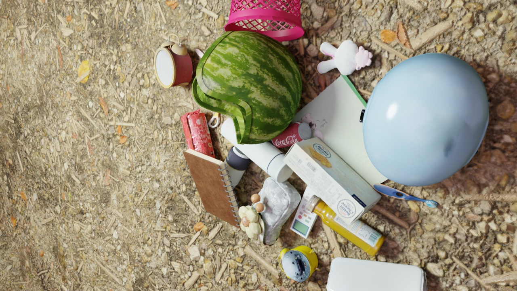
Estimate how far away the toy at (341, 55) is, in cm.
82.3
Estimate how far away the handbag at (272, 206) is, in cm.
95.1
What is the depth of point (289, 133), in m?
0.884
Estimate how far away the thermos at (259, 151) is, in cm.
96.4
